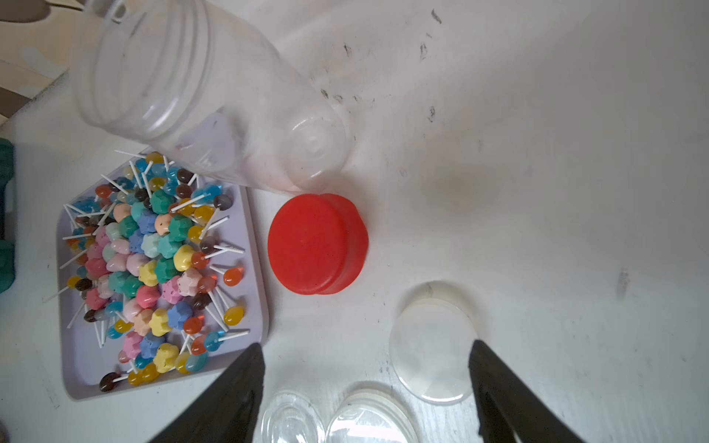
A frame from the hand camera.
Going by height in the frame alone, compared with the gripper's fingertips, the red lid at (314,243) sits higher.
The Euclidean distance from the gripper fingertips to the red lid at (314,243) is 3.3 in.
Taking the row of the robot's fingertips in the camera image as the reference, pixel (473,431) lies below it.
